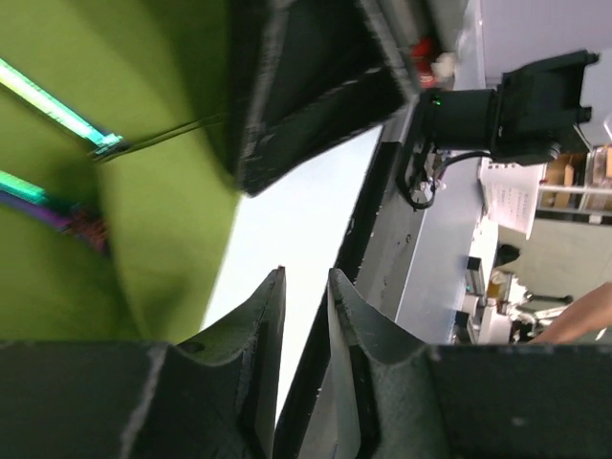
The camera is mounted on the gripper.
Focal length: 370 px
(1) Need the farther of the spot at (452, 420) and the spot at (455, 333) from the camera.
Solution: the spot at (455, 333)
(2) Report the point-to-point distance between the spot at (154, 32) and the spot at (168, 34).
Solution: 0.006 metres
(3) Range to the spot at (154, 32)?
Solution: 0.132 metres
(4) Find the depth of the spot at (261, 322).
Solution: 0.093 metres
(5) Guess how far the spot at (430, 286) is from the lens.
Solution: 0.536 metres
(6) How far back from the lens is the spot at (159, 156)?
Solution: 0.139 metres
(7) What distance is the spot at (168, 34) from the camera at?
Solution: 0.137 metres
